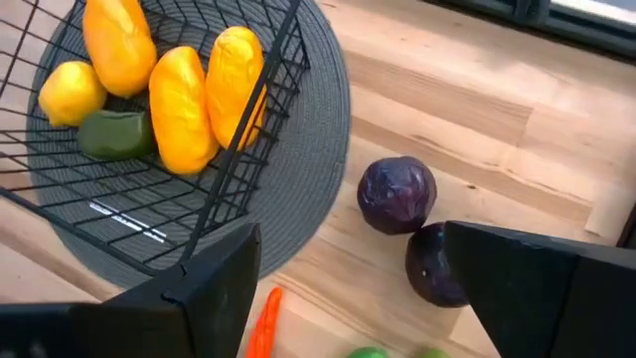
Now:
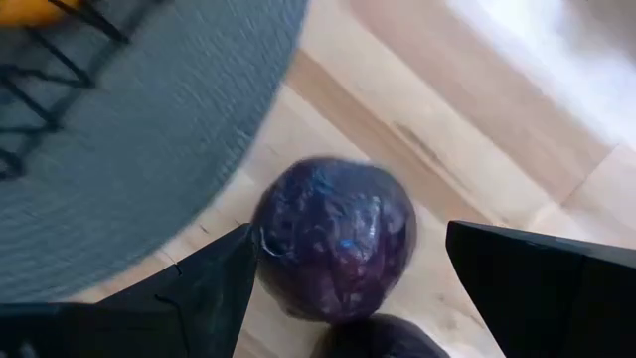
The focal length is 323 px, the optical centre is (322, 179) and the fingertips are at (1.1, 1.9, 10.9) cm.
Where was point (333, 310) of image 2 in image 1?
[403, 216]
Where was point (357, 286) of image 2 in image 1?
[408, 202]
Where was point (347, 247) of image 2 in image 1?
[400, 187]
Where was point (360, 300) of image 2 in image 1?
[414, 206]
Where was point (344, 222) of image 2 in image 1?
[396, 179]
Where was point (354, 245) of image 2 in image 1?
[402, 186]
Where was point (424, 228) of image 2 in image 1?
[442, 180]
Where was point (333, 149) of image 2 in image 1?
[383, 156]
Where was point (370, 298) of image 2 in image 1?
[419, 204]
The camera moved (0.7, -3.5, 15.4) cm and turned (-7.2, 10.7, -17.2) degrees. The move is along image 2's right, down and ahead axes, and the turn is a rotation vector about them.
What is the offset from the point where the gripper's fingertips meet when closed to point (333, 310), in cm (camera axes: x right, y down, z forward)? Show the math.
In image 1: (403, 216)
Lens distortion: small
Corrected for the turn = (403, 216) rotated by (7.2, -10.7, 17.2) degrees = (333, 188)
Parallax in y = 188 − 310 = -122 px
Pixels from centre = 188 − 179 = 9 px
Depth = (focal length × move down − pixels from centre × move ahead) ÷ parallax = (323 × (-3.5) − 9 × 15.4) ÷ (-122) = (-1130.5 − 138.6) ÷ (-122) = -1269.1 ÷ (-122) = 10.4 cm
Right of the camera = (x − centre x) × depth ÷ focal length = (333 − 322) × 10.4 ÷ 323 = 0.4 cm
Down from the camera = (y − centre y) × depth ÷ focal length = (310 − 179) × 10.4 ÷ 323 = 4.2 cm
Offset = (right, down, depth) − fingertips = (0.4, 4.2, 10.4) − (1.1, 1.9, 10.9) = (-0.7, 2.3, -0.5) cm
Would closing now pinch that exact spot? no
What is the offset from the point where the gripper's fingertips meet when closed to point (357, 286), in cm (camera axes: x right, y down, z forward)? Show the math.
In image 1: (408, 202)
Lens distortion: small
Corrected for the turn = (408, 202) rotated by (7.2, -10.7, 17.2) degrees = (342, 177)
Parallax in y = 177 − 286 = -109 px
Pixels from centre = 177 − 179 = -2 px
Depth = (focal length × move down − pixels from centre × move ahead) ÷ parallax = (323 × (-3.5) − (-2) × 15.4) ÷ (-109) = (-1130.5 − (-30.8)) ÷ (-109) = -1099.7 ÷ (-109) = 10.1 cm
Right of the camera = (x − centre x) × depth ÷ focal length = (357 − 322) × 10.1 ÷ 323 = 1.1 cm
Down from the camera = (y − centre y) × depth ÷ focal length = (286 − 179) × 10.1 ÷ 323 = 3.3 cm
Offset = (right, down, depth) − fingertips = (1.1, 3.3, 10.1) − (1.1, 1.9, 10.9) = (0.0, 1.4, -0.8) cm
Would closing now pinch that exact spot? maybe
